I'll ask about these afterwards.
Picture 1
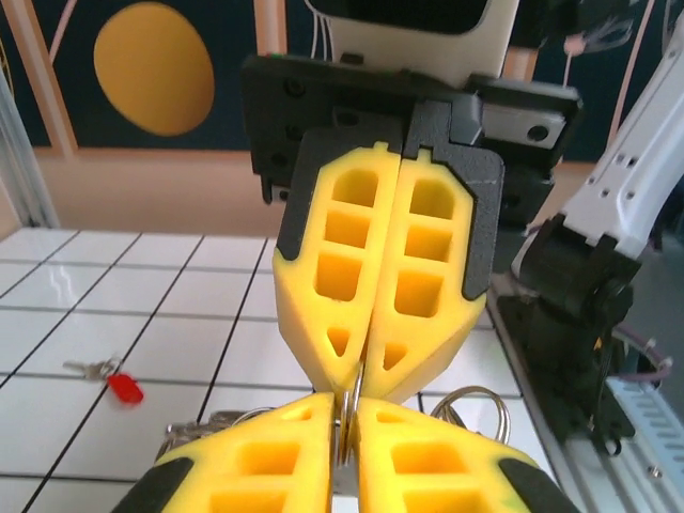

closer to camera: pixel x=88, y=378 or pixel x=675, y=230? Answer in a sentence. Looking at pixel x=88, y=378 and pixel x=675, y=230, what sits nearer the lens is pixel x=88, y=378.
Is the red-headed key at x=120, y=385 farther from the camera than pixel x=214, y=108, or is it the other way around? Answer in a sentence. When the red-headed key at x=120, y=385 and pixel x=214, y=108 are compared by camera distance, the farther is pixel x=214, y=108.
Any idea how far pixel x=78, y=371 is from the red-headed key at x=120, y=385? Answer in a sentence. From pixel x=78, y=371 to the red-headed key at x=120, y=385 it is 5.9 centimeters.
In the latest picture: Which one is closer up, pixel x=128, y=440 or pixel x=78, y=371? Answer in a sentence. Out of pixel x=128, y=440 and pixel x=78, y=371, closest to the camera is pixel x=128, y=440.
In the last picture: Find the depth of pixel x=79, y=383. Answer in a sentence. The range from the camera to pixel x=79, y=383 is 40.3 centimeters.
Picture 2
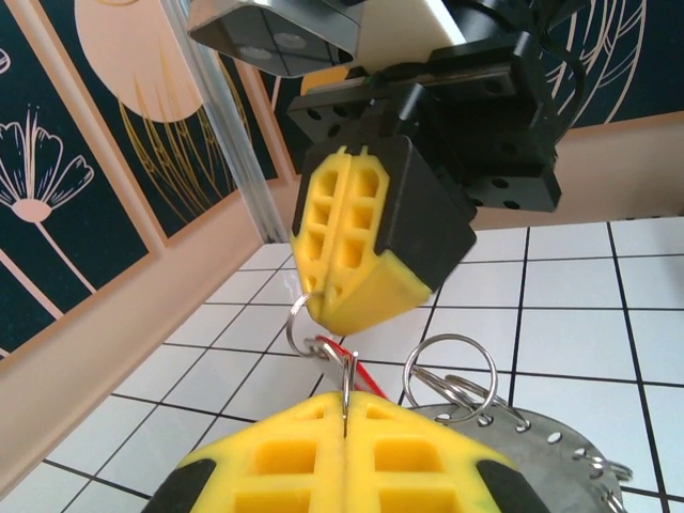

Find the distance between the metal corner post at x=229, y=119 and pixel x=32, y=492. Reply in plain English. Straight-line distance, the metal corner post at x=229, y=119 to pixel x=32, y=492: 64.3 centimeters.
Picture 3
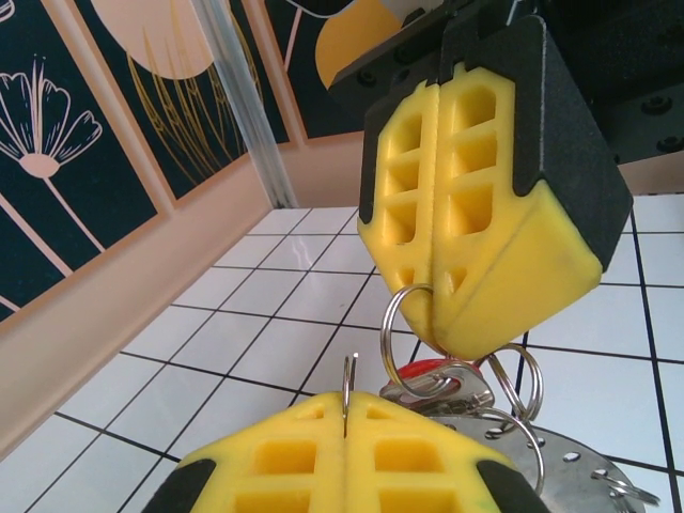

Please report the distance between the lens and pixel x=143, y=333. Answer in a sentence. The distance between the lens and pixel x=143, y=333 is 59.6 centimeters.
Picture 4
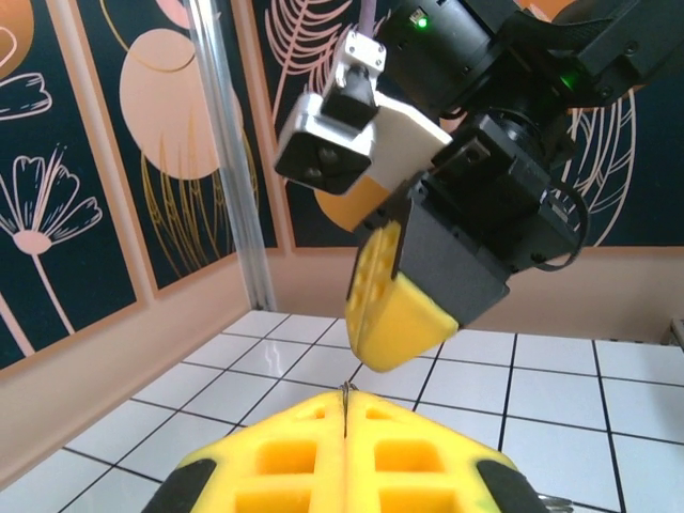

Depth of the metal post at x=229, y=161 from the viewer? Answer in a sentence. From the lens, the metal post at x=229, y=161 is about 83.1 centimeters away.
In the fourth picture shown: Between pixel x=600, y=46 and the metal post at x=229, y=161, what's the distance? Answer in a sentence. The straight-line distance between pixel x=600, y=46 and the metal post at x=229, y=161 is 72.3 centimeters.
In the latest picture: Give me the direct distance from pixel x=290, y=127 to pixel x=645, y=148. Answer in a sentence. The Euclidean distance from pixel x=290, y=127 to pixel x=645, y=148 measures 57.0 centimeters.
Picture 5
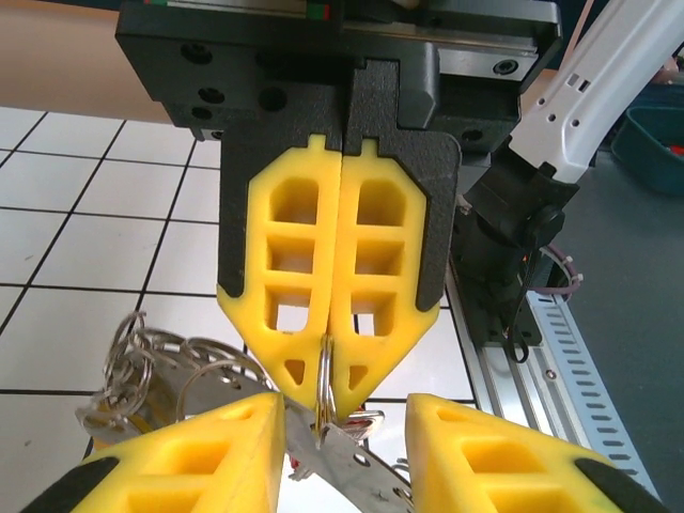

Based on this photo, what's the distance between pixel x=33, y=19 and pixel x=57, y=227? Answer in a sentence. The real-world distance between pixel x=33, y=19 and pixel x=57, y=227 is approximately 33.3 centimeters.
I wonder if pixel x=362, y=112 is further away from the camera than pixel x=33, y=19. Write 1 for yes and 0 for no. 0
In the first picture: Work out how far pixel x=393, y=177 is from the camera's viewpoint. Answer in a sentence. From the look of it, pixel x=393, y=177 is 10.6 centimeters from the camera.
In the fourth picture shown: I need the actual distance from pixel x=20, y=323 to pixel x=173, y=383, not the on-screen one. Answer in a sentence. In the real scene, pixel x=20, y=323 and pixel x=173, y=383 are separated by 21.2 centimeters, point to point.
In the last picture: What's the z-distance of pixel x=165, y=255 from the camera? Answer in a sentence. Pixel x=165, y=255 sits 42.6 centimeters from the camera.
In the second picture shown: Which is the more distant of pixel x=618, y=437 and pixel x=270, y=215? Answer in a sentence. When pixel x=618, y=437 and pixel x=270, y=215 are compared by camera distance, the farther is pixel x=270, y=215.
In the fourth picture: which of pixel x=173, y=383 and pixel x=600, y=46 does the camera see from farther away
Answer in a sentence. Between pixel x=173, y=383 and pixel x=600, y=46, the more distant from the lens is pixel x=173, y=383.
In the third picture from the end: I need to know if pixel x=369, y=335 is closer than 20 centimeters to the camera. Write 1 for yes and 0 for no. 0
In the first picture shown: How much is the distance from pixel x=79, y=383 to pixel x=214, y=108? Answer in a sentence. The vector from pixel x=79, y=383 to pixel x=214, y=108 has a length of 43.0 centimeters.
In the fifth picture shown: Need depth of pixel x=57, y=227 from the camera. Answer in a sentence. The scene depth at pixel x=57, y=227 is 42.9 centimeters.
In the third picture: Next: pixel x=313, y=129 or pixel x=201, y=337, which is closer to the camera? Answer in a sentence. Of pixel x=201, y=337 and pixel x=313, y=129, the one nearer the lens is pixel x=201, y=337.
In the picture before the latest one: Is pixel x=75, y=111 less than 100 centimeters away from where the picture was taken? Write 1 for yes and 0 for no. 1
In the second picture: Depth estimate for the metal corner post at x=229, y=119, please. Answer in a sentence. The metal corner post at x=229, y=119 has a depth from the camera of 81.0 centimeters.
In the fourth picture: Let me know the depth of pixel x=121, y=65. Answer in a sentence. Measured from the camera, pixel x=121, y=65 is 63.6 centimeters away.
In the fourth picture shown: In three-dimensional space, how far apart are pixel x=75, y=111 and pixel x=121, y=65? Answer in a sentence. Pixel x=75, y=111 and pixel x=121, y=65 sit about 11.3 centimeters from each other.
